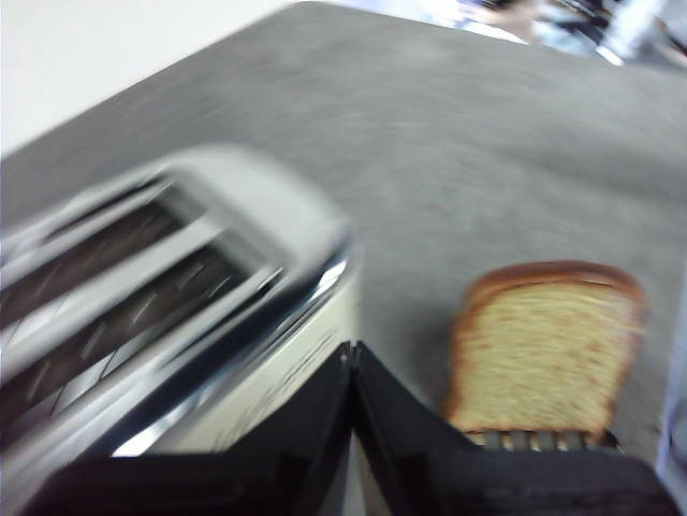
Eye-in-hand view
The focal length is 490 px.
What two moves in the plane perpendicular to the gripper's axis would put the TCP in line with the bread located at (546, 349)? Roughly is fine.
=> Aligning the claw with the bread located at (546, 349) in the gripper's frame takes 12 centimetres right and 9 centimetres down.
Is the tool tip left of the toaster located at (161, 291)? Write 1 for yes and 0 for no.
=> 0
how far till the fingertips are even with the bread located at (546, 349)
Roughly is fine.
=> In the pointing direction, the distance still to close between the jaws and the bread located at (546, 349) is 15 centimetres.
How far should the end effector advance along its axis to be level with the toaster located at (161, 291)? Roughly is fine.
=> The fingertips would draw even with the toaster located at (161, 291) after a forward move of 9 centimetres.
